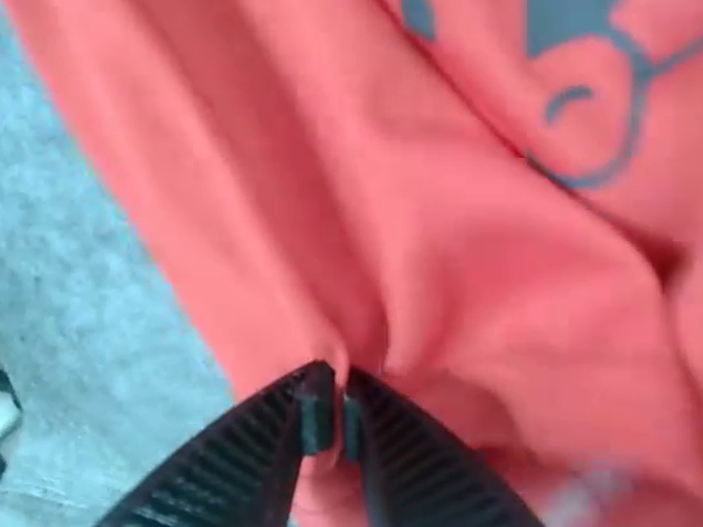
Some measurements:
Need to know the nearer one: the spot at (28,185) or the spot at (431,454). -> The spot at (431,454).
Distance of the spot at (511,360) from the lens, in centimetres? -> Around 12.7 centimeters.
distance camera the spot at (639,270)
Give it in centimetres. -> Around 10.9 centimeters.
camera to the spot at (311,283) distance pls
Give it in centimetres. -> Around 13.3 centimeters.
what depth is the spot at (283,171) at
Give it in centimetres. -> Around 12.8 centimeters.
